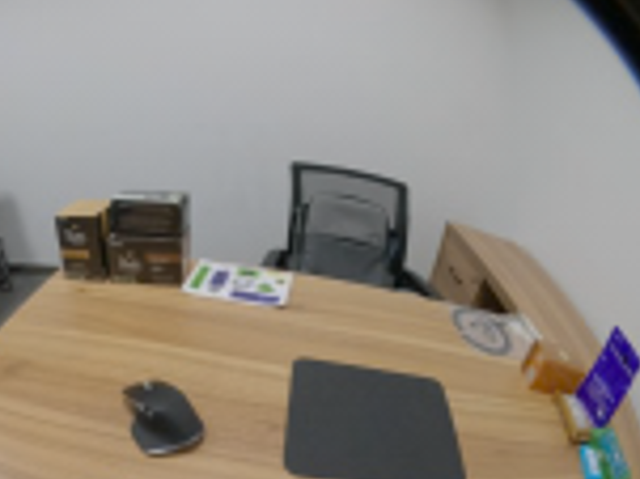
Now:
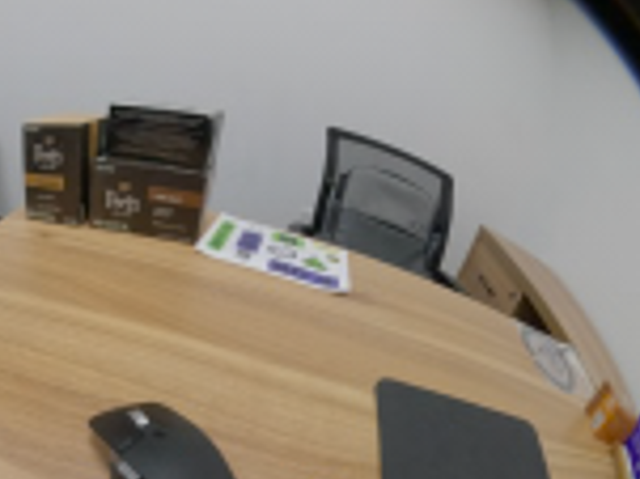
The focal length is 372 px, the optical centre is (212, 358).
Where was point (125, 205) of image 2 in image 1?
[132, 266]
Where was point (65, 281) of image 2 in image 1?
[100, 320]
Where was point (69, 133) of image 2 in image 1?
[88, 221]
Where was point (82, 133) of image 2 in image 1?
[97, 220]
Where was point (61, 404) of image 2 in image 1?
[106, 387]
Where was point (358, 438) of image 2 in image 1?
[275, 392]
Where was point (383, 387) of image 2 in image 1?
[298, 364]
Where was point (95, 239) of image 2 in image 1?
[115, 290]
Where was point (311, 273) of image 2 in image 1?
[261, 295]
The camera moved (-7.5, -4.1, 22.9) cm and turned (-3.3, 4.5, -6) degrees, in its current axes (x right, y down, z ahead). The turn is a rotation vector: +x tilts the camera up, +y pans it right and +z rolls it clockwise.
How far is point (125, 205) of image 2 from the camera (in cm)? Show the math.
In image 1: (132, 266)
Lens distortion: too large to triangulate
Estimated depth ≈ 43.0 cm
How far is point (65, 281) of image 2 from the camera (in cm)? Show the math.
In image 1: (100, 320)
Lens distortion: too large to triangulate
Estimated depth ≈ 36.8 cm
